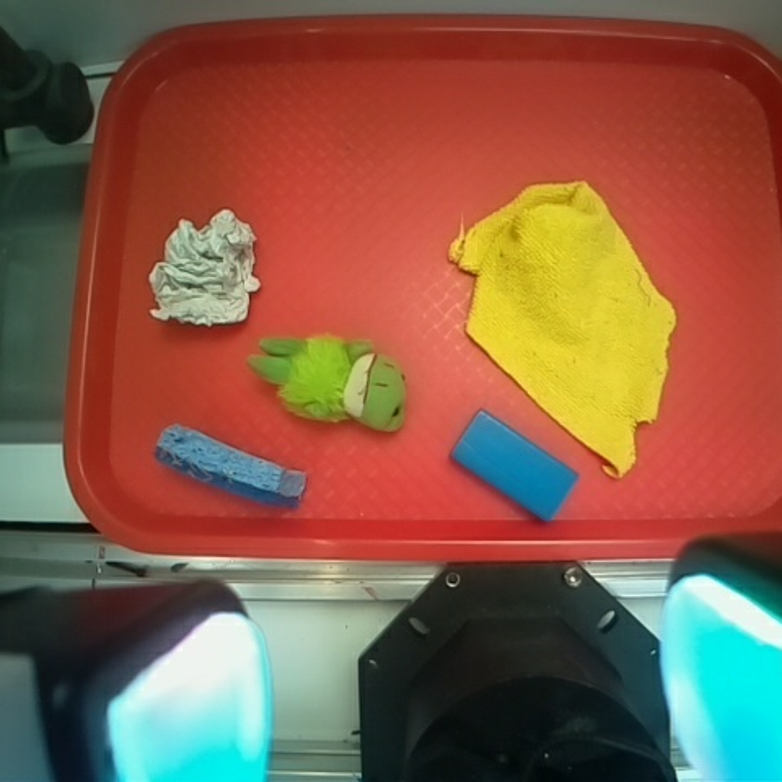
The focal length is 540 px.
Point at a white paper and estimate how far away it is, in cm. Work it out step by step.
Location: (204, 272)
Edge pixels: (151, 271), (252, 266)
Span in pixels = √((252 - 151)² + (271 - 266)²) = 101 px
Real span ≈ 5.1 cm
Distance = focal length × real span / span in pixels = 540 × 5.1 / 101 = 27.3 cm
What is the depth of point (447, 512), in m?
0.279
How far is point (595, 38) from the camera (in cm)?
29.4
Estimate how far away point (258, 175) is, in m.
0.294
